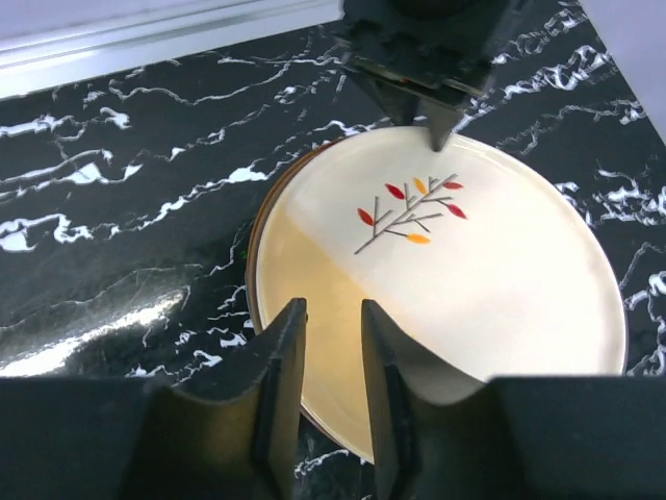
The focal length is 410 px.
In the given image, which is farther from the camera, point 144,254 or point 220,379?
point 144,254

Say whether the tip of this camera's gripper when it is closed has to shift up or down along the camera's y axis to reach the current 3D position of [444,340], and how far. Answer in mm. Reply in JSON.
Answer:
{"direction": "down", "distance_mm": 27}

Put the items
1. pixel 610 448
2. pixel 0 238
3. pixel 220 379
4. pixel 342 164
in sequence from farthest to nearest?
1. pixel 0 238
2. pixel 342 164
3. pixel 220 379
4. pixel 610 448

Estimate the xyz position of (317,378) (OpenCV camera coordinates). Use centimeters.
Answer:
(-1.0, 6.1, 20.2)

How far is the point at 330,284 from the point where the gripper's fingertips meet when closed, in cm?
7.0

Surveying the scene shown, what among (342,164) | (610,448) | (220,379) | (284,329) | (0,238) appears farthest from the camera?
(0,238)

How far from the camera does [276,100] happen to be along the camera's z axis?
32.8 cm

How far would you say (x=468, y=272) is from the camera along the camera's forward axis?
0.786ft

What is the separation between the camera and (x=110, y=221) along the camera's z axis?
27.9cm

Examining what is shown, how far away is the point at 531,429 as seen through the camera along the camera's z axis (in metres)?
0.031

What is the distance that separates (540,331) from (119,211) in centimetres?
28.3

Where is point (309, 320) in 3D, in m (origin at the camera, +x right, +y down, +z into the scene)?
(-0.014, 0.034, 0.210)

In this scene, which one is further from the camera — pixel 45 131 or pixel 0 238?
pixel 45 131

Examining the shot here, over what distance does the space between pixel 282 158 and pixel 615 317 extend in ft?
0.815

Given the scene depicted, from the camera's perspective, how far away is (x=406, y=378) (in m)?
0.075

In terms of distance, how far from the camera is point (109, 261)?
273mm

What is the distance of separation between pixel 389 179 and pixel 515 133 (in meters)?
0.194

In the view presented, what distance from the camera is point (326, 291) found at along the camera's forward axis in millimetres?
217

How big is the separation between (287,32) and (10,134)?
22.3cm

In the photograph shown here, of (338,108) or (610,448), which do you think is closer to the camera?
(610,448)

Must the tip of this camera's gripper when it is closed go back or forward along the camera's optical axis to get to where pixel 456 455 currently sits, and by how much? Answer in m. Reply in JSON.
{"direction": "back", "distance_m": 0.107}

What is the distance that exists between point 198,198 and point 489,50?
21.1cm

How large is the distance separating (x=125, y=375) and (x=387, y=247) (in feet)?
0.608

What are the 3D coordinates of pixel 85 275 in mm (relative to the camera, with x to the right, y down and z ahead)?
(-167, 14, 268)

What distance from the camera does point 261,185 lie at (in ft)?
1.011

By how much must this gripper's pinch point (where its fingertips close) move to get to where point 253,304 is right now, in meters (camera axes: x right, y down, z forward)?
(-0.041, 0.006, 0.057)

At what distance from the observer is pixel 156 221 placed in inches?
11.26
